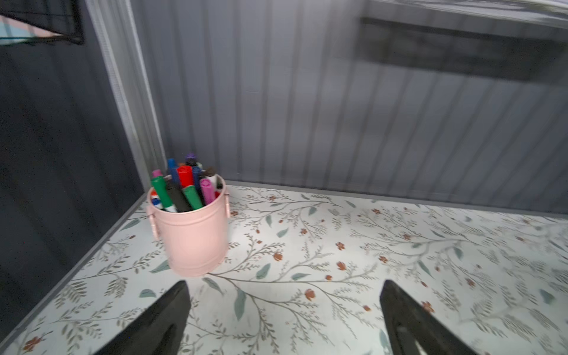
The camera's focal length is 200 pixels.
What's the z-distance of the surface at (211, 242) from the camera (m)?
It's 0.278 meters away.
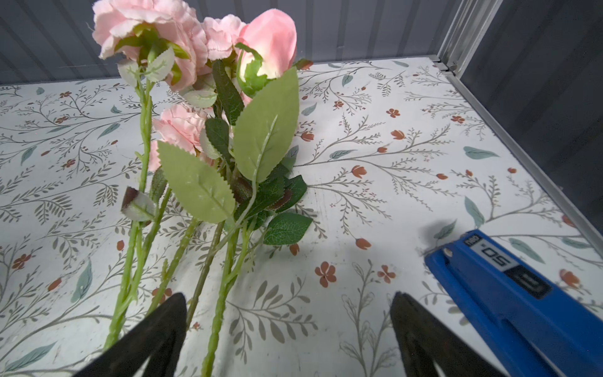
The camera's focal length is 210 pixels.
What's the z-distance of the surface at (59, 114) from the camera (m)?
It's 0.313 meters away.
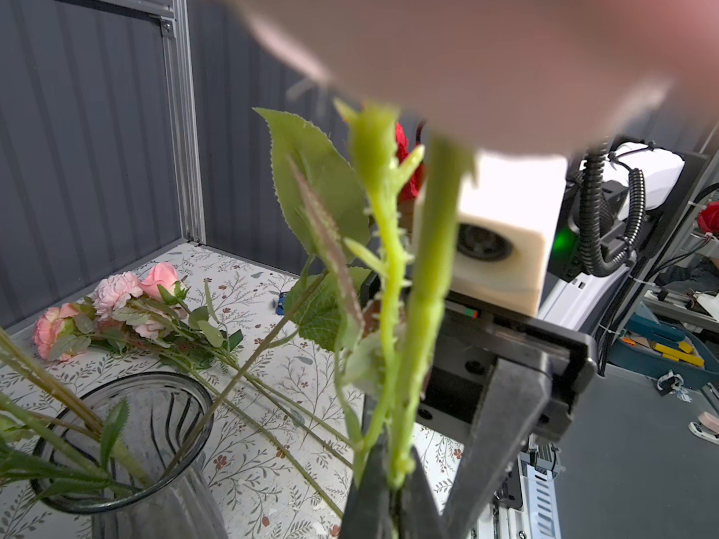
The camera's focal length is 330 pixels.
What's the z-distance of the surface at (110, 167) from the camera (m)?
It's 0.673 meters away.
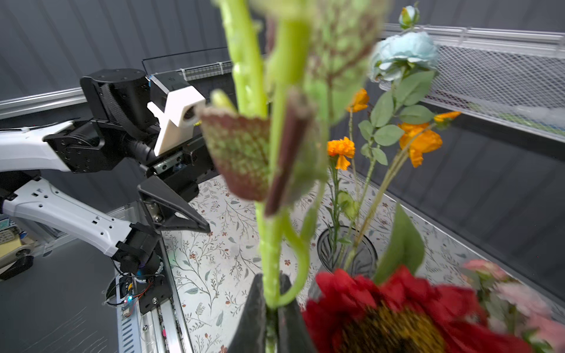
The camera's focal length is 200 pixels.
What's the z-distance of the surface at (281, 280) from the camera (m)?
It's 0.087 meters away.
